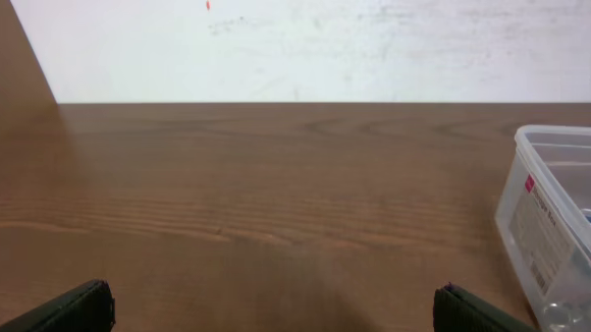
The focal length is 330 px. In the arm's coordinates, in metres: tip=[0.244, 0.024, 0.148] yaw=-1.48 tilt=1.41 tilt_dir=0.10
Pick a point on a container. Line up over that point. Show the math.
Container: at (547, 212)
Where the gripper would land: below the picture
Error right in the picture: about 0.186 m
Error up in the picture: about 0.115 m
Picture right, in the arm's axes = (cos(yaw), sin(yaw)) = (cos(-1.48), sin(-1.48)) = (0.091, -0.996)
Picture up, in the arm's axes = (-sin(yaw), cos(yaw)) = (0.996, 0.091)
Move = error right * picture right + error up * picture up = 0.186 * (0.091, -0.996) + 0.115 * (0.996, 0.091) = (0.131, -0.175) m
New position = tip + move = (0.244, 0.024) + (0.131, -0.175) = (0.375, -0.151) m
Length of the move = sqrt(0.131^2 + (-0.175)^2) = 0.219 m
Already lined up (within 0.02 m)? 0.219 >= 0.02, so no
